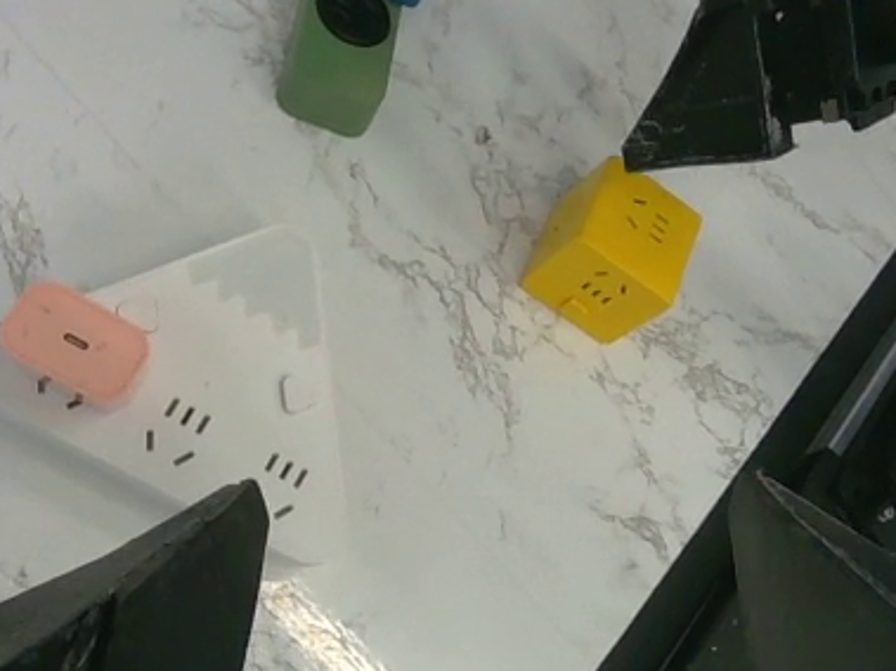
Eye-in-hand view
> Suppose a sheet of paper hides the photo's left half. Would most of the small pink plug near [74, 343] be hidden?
yes
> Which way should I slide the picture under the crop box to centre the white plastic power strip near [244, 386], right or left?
right
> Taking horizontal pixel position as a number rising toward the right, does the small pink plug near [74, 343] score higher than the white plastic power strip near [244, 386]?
no
